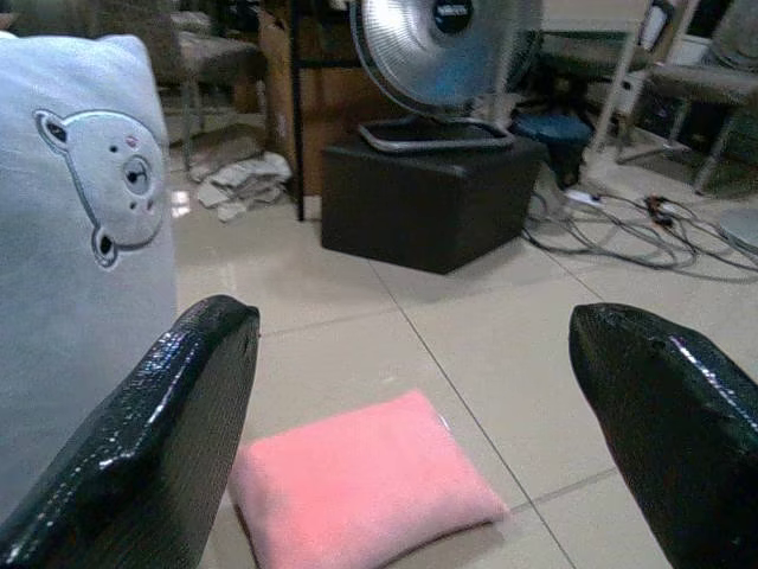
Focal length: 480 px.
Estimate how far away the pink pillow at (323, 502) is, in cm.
67.9
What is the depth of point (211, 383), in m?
0.07
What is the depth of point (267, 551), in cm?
60.0
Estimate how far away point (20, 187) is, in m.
0.22
